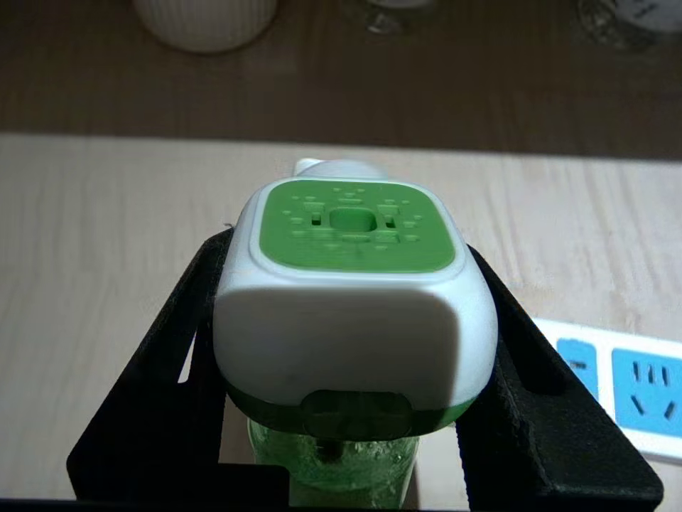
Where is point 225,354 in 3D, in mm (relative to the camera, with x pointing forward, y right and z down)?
(76, -20, 17)

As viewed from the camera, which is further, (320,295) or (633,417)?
(633,417)

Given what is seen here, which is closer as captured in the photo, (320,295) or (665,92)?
(320,295)

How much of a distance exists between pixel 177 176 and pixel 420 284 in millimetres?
207

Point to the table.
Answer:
[56,284]

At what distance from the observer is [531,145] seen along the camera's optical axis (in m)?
0.280

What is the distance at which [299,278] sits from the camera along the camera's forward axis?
7.1cm

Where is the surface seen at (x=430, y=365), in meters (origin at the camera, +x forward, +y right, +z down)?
(0.074, 0.014, 0.017)

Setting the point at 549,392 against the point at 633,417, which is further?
the point at 633,417

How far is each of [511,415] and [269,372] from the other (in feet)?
0.126

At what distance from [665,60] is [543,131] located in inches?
4.01

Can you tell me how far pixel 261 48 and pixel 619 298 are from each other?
0.813 feet

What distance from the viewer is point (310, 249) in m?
0.077

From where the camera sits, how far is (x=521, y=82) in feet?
0.964

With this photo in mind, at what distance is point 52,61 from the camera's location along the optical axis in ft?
0.853

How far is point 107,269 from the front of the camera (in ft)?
0.740

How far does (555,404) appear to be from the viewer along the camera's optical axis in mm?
75

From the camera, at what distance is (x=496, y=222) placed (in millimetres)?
262
